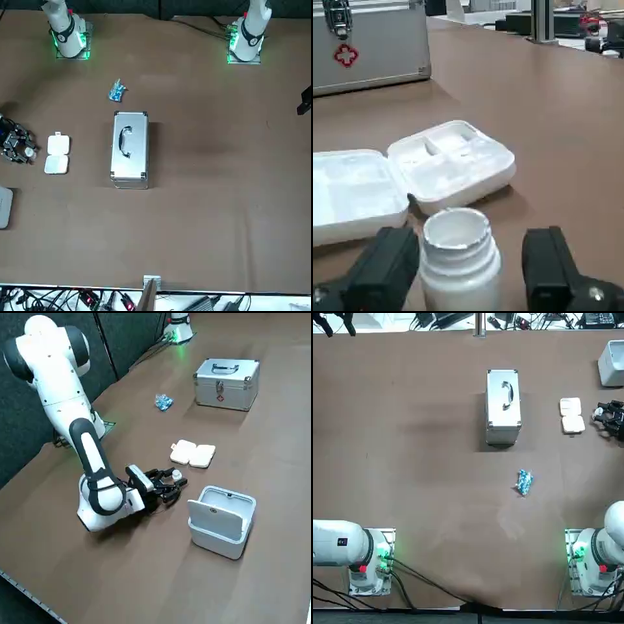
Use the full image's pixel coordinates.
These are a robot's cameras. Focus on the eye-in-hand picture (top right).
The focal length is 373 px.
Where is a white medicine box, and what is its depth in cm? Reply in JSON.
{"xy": [386, 178], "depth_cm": 26.7}
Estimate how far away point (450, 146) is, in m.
0.31
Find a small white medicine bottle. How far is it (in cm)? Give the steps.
Position in the image: (461, 273)
Edges: (422, 281), (499, 278)
Size in pixels = sqrt((499 - 422)^2 + (281 - 278)^2) = 77 px
Actual size: about 2.9 cm
Distance = focal length * actual size / size in pixels = 373 * 2.9 / 77 = 14.0 cm
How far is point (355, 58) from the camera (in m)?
0.53
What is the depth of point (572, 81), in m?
0.55
